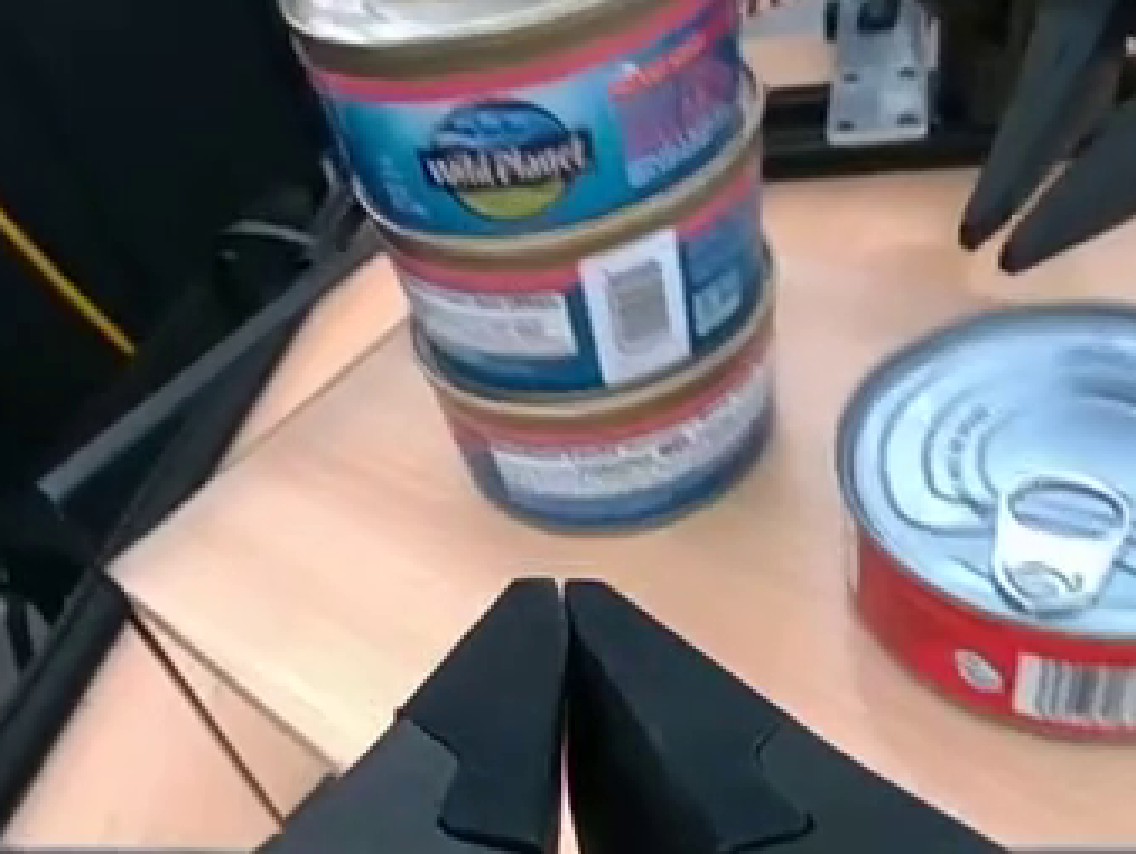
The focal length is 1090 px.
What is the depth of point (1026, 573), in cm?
17.6
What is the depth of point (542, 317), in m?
0.210
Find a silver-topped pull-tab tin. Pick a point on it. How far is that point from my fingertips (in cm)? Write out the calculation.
Where the fingertips would meet: pixel (557, 645), depth ≈ 11.0 cm
Silver-topped pull-tab tin: pixel (1057, 556), depth ≈ 17.5 cm
Ahead = object depth − fingertip depth = 17.5 − 11.0 = 6.5 cm
Right of the fingertips ≈ 8.7 cm
Down from the fingertips ≈ -0.3 cm
Straight-line distance = √(ahead² + right² + down²) = √(6.5² + 8.7² + (-0.3)²) = 10.9 cm
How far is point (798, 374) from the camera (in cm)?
28.2
